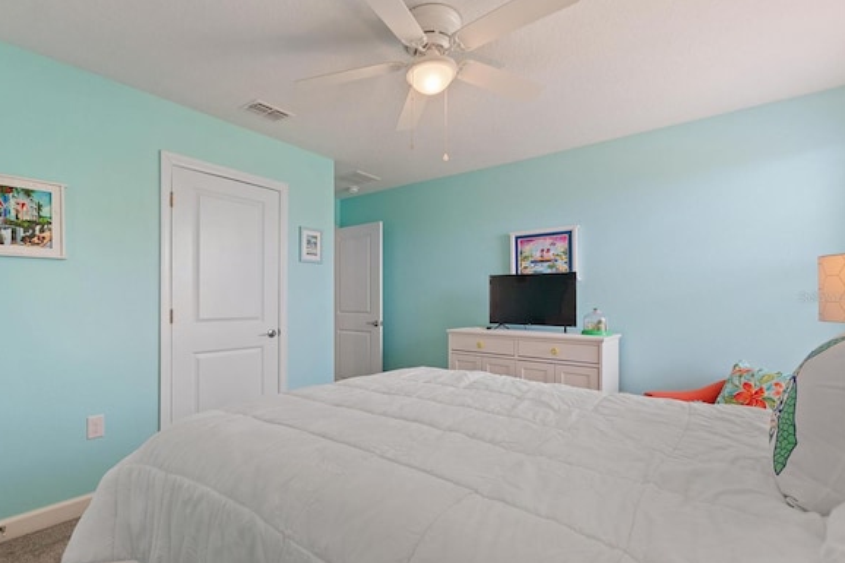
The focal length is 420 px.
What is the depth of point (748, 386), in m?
2.13
